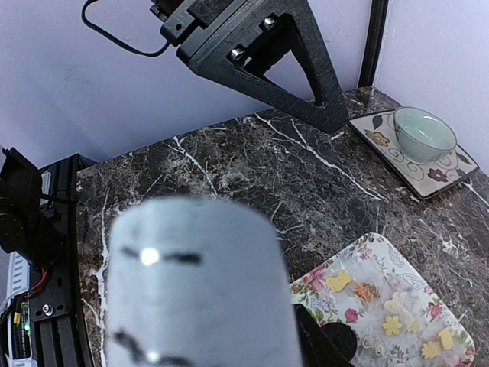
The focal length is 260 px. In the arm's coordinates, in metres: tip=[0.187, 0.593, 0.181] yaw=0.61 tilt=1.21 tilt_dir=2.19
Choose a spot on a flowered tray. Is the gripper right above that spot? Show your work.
Flowered tray: pixel (367, 288)
Spot straight below the gripper: (243, 358)
Gap right in the picture ≈ 0.136 m
Gap up in the picture ≈ 0.061 m
Picture right, in the arm's axes = (cos(yaw), sin(yaw)) = (cos(0.61), sin(0.61)) = (0.820, 0.573)
Picture up, in the arm's axes = (-sin(yaw), cos(yaw)) = (-0.573, 0.820)
Move = gap right × picture right + gap up × picture up = 0.136 × (0.820, 0.573) + 0.061 × (-0.573, 0.820) = (0.077, 0.128) m
Target = tip + move = (0.187, 0.593) + (0.077, 0.128) = (0.264, 0.721) m
Length of the move = √(0.077² + 0.128²) = 0.149 m
Lined up (within 0.02 m)? 0.149 ≥ 0.02, so no
